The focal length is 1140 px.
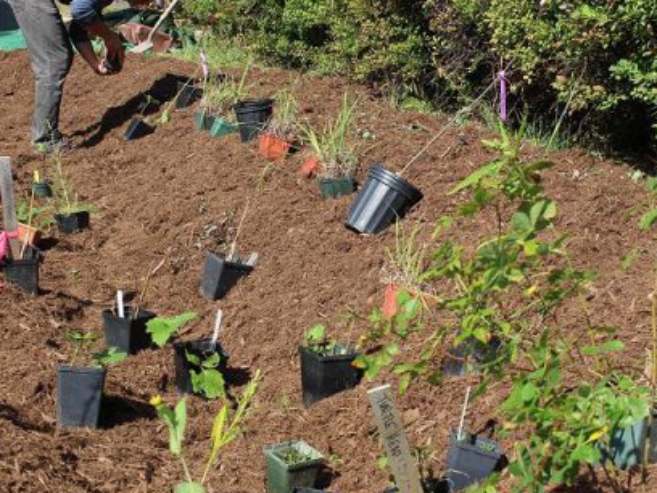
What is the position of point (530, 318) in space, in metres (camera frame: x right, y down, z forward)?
(0.83, 0.29, 4.64)

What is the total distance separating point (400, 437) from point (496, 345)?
106cm

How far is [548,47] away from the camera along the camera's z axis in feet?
23.5

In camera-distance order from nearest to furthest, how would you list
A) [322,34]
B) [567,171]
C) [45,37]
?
[567,171], [45,37], [322,34]

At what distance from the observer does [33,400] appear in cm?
489

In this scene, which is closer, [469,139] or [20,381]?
[20,381]

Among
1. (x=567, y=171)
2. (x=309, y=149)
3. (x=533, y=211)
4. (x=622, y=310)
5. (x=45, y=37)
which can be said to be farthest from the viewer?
(x=45, y=37)

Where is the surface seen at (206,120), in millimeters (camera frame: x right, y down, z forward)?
(-981, -1020, 9214)

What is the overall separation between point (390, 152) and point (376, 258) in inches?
55.2

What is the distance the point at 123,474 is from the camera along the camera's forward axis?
435 cm

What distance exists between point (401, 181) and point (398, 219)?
0.29 metres

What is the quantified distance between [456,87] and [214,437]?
223 inches

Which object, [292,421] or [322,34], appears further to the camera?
[322,34]

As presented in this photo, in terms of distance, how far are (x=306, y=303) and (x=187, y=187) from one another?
7.82ft

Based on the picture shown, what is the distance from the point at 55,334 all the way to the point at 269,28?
7890 millimetres

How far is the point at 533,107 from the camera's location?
845 centimetres

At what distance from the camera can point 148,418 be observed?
198 inches

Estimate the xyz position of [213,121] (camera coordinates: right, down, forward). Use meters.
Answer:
(-0.92, -0.99, 9.09)

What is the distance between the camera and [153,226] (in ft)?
24.6

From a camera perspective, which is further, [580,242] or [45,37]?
[45,37]

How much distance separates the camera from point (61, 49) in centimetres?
982

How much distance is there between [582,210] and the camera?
559 centimetres

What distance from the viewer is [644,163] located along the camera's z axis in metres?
7.49
